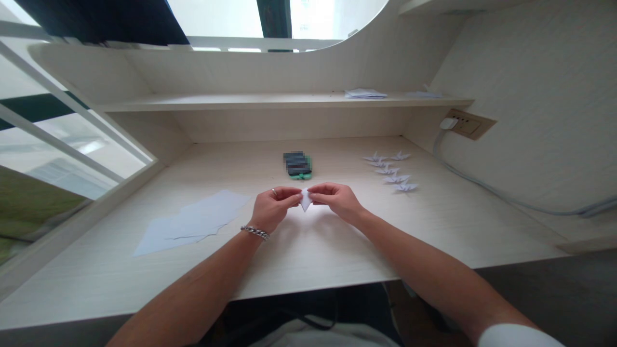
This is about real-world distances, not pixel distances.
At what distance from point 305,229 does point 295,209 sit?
0.070m

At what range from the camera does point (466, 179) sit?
455mm

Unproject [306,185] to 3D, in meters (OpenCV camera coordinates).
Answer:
(-0.023, 0.043, 0.441)

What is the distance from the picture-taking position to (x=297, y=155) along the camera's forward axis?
0.550 m

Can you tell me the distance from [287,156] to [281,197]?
26.5cm

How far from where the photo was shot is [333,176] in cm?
47.6

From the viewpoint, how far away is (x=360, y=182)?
0.452 meters

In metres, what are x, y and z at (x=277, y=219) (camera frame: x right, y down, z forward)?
(-0.065, 0.106, 0.270)

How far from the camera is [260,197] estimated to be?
28.9 centimetres

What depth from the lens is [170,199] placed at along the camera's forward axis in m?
0.386

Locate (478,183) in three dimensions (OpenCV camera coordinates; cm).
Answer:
(47.4, 3.6, 44.2)

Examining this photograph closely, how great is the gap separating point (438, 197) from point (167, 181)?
2.533 feet

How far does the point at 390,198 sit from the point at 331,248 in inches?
9.07

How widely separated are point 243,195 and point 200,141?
48.5 cm

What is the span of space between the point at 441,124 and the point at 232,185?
0.729m

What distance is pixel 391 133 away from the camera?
0.773m

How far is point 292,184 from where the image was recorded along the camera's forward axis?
44.9cm

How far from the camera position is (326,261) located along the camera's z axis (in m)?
0.272
